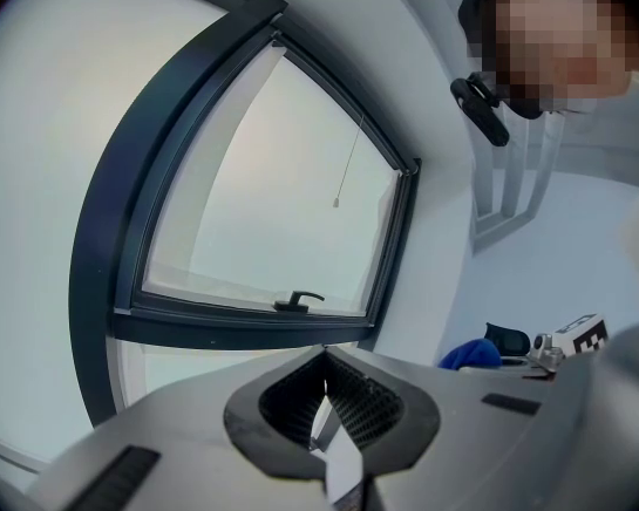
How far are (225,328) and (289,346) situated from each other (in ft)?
0.660

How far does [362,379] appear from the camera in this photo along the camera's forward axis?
69 mm

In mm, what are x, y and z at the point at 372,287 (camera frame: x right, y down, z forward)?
(234, 144, 760)

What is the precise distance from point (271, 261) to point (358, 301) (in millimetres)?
452

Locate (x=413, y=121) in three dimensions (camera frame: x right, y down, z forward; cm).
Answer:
(39.3, -57.1, 59.0)

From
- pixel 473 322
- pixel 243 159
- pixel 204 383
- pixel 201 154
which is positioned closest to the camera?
pixel 204 383

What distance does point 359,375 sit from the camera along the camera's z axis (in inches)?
2.80

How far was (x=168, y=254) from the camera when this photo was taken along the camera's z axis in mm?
321

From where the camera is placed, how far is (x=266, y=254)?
0.474 m

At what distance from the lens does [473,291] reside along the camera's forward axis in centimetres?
110.5

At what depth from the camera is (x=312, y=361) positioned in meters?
0.088

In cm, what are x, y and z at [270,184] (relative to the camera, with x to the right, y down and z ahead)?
(-13.2, -19.0, 44.7)

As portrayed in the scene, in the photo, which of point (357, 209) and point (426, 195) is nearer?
point (357, 209)

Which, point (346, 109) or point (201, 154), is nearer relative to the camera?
point (201, 154)

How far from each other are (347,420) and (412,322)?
0.697 m

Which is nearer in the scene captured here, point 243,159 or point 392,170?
point 243,159

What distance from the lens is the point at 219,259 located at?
1.306 feet

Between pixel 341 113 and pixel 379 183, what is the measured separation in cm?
33.4

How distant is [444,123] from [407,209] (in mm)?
411

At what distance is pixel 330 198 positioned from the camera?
1.901 feet

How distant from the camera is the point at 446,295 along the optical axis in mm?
578

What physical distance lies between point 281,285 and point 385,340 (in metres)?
0.524

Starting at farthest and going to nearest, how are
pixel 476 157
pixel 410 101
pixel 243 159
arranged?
pixel 476 157, pixel 410 101, pixel 243 159
